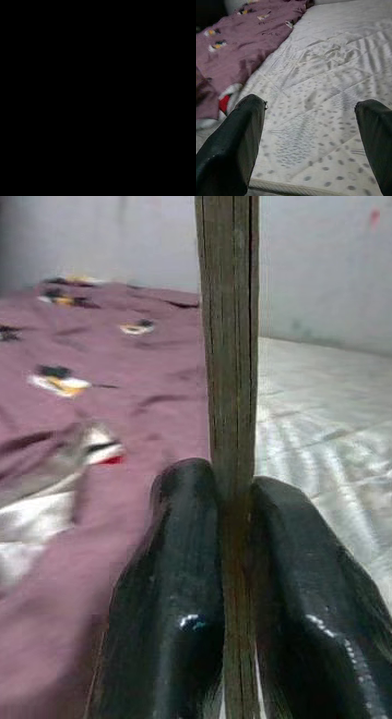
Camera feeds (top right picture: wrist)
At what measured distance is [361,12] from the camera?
33.96 inches

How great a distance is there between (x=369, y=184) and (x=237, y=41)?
0.711 m

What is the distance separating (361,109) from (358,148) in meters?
0.171

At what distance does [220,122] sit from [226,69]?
0.616ft

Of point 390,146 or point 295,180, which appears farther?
point 295,180

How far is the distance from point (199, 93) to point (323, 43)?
43.2cm

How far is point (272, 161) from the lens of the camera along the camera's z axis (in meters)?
0.251

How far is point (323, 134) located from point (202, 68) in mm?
455

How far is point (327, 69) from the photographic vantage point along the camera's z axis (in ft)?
1.454

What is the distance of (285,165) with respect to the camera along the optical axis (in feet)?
0.793

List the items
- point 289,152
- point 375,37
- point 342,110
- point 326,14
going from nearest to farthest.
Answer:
point 289,152
point 342,110
point 375,37
point 326,14

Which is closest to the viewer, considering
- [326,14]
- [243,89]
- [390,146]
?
[390,146]

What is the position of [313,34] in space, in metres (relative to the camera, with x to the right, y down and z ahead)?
(0.085, -0.273, 0.698)

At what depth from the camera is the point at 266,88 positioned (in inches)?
16.54

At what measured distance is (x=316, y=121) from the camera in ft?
0.982

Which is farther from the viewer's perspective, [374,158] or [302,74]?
[302,74]

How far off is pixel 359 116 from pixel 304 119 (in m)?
0.213

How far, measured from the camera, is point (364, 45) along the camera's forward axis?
526mm

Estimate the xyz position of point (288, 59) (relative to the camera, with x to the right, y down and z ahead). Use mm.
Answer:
(-17, -124, 535)

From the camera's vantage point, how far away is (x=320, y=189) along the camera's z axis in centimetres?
20.8

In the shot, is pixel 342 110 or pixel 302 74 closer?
pixel 342 110

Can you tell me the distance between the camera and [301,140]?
10.72 inches

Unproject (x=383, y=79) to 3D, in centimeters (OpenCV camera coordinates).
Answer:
(20.0, -4.1, 36.2)
